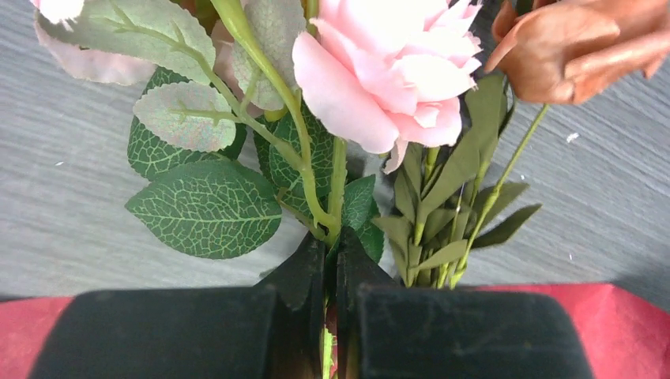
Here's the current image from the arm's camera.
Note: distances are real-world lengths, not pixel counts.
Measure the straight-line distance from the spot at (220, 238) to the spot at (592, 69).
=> 11.3 centimetres
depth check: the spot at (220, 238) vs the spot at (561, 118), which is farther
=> The spot at (561, 118)
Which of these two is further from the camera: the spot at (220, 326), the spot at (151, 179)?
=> The spot at (151, 179)
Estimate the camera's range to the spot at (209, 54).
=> 8.6 centimetres
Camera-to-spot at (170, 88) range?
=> 9.0 centimetres
